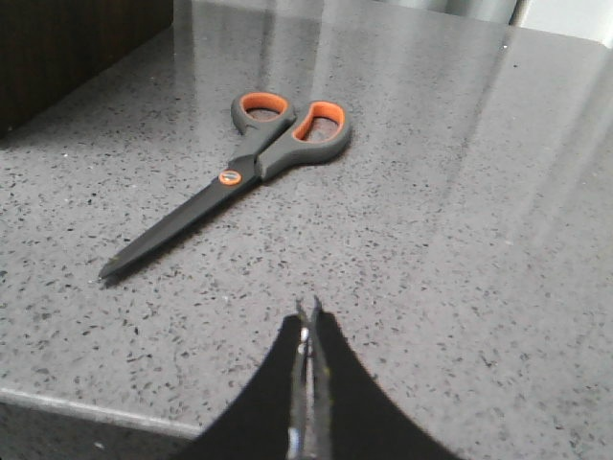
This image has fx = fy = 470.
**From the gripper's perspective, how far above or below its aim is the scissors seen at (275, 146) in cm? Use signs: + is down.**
-2.1

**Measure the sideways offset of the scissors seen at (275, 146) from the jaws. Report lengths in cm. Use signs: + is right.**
-1.7

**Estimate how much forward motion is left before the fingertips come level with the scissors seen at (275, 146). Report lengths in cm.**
14.7

